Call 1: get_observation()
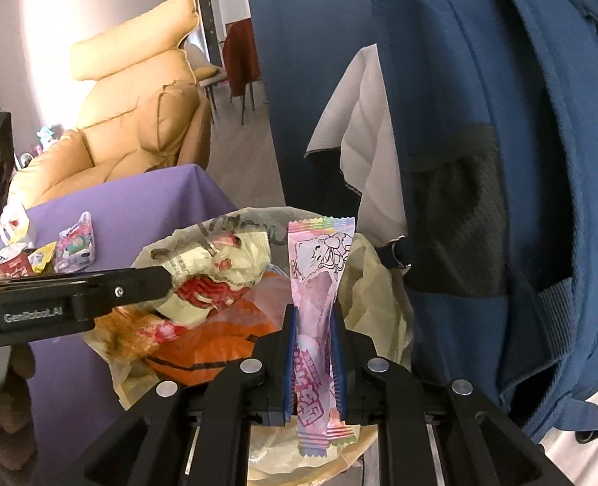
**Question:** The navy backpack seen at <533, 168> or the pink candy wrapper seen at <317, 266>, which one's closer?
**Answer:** The navy backpack, I think.

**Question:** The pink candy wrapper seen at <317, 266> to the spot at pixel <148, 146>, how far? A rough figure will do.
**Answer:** It comes to 22 inches.

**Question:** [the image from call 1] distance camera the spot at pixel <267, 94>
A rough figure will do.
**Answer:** About 17 inches from the camera.

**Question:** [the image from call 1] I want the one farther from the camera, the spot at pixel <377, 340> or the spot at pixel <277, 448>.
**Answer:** The spot at pixel <377, 340> is further.

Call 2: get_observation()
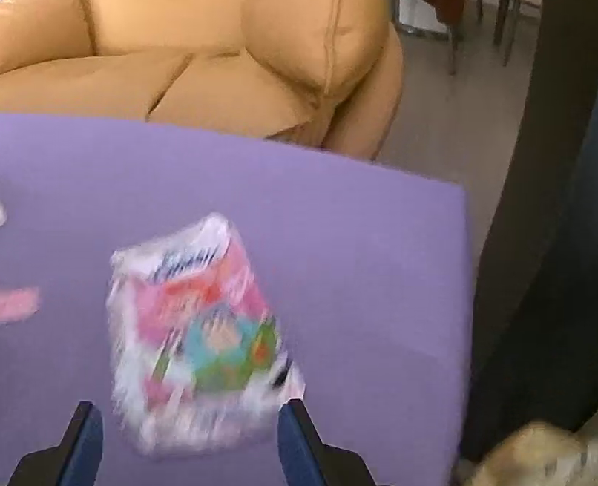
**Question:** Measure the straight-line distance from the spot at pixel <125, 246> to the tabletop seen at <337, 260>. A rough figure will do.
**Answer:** About 4 inches.

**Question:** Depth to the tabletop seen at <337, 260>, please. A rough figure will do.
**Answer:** Somewhere near 9 inches.

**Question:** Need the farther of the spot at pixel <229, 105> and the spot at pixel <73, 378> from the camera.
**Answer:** The spot at pixel <229, 105> is further.

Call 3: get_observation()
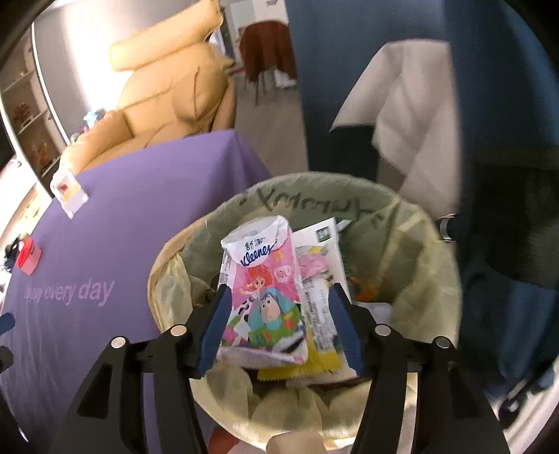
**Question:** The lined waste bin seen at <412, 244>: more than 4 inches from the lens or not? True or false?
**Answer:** true

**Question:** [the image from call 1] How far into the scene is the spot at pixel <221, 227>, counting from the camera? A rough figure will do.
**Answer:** The depth is 10 inches.

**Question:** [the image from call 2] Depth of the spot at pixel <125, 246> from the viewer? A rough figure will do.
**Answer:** Close to 9 inches.

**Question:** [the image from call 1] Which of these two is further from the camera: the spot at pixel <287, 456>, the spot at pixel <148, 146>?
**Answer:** Probably the spot at pixel <148, 146>.

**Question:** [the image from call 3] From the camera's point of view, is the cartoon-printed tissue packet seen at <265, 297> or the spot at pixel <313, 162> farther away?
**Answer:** I think the spot at pixel <313, 162>.

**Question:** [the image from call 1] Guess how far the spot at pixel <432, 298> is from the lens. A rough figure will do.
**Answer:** I'd estimate 4 inches.

